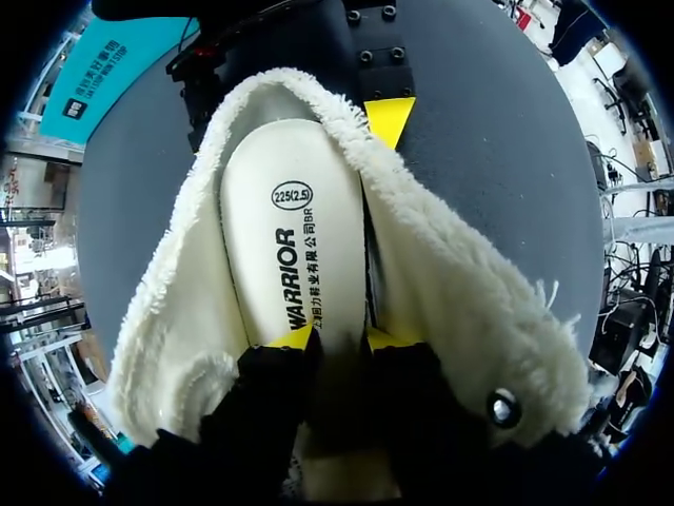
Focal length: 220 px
Checking: how far is the spot at pixel (343,313) from my camera right now?
[A] 9.3 centimetres
[B] 6.3 centimetres
=> A
How far from the camera would you say the spot at pixel (364,324) is?
[A] 9.5 centimetres
[B] 17.2 centimetres
=> A
What's the distance from my viewpoint to the spot at pixel (336,246)?
[A] 14.7 centimetres
[B] 5.2 centimetres
[C] 24.7 centimetres
[D] 8.8 centimetres
=> D
Please give distance of the spot at pixel (365,75) from the spot at pixel (343,313).
[A] 4.9 centimetres
[B] 2.4 centimetres
[C] 9.6 centimetres
[D] 19.1 centimetres
=> C
how far away is the spot at pixel (454,102) from the camera in this shot
[A] 9.9 centimetres
[B] 15.7 centimetres
[C] 24.9 centimetres
=> A
